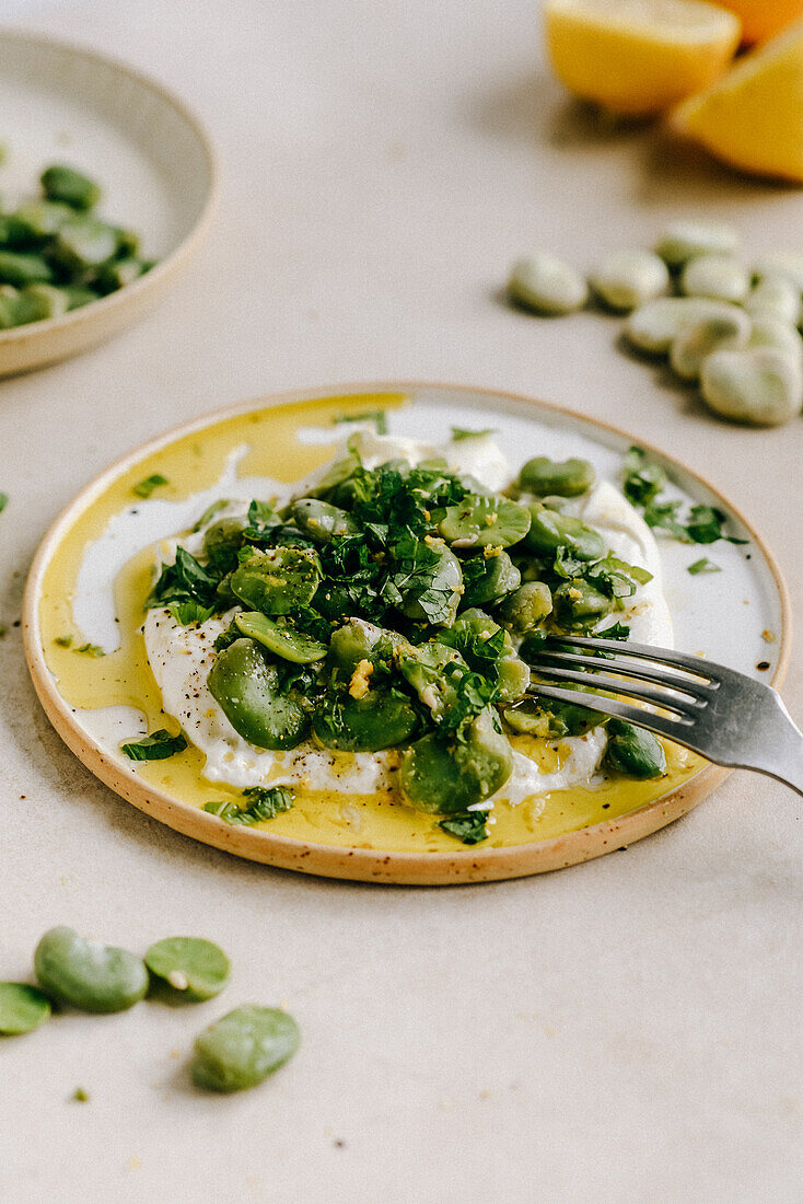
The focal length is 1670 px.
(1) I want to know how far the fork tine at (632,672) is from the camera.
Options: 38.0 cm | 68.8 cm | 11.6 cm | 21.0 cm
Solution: 38.0 cm
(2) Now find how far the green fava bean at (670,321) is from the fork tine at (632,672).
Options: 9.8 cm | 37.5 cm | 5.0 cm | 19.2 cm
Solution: 19.2 cm
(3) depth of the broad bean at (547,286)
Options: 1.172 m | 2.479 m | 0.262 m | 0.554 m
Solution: 0.554 m
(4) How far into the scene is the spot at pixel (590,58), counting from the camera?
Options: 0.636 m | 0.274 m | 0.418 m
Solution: 0.636 m
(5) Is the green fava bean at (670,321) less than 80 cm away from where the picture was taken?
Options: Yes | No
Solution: Yes
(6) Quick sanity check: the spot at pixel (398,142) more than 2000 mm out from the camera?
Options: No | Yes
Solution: No
